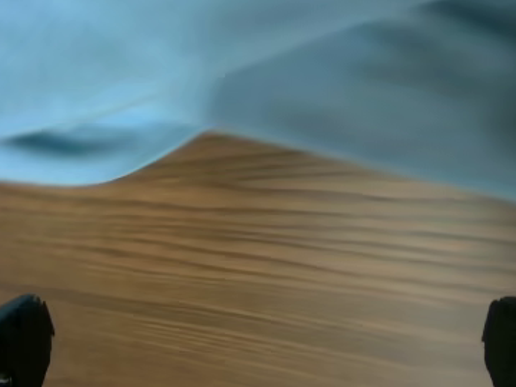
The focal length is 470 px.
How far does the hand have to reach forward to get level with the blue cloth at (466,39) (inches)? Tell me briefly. It's 1.8in.
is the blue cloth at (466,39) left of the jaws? no
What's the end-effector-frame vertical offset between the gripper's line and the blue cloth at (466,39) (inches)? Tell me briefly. I'd say 1.9in up.
